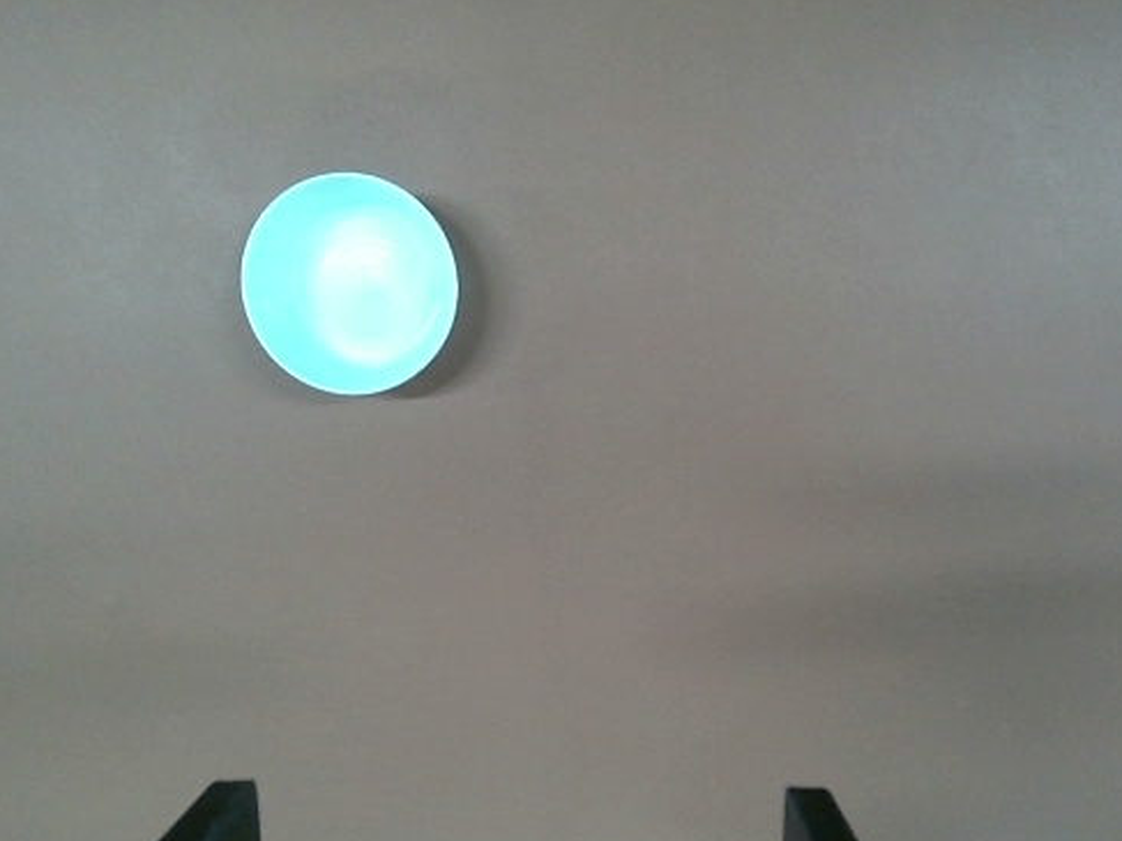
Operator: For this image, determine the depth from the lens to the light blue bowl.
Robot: about 52.9 cm
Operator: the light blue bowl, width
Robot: about 12.1 cm
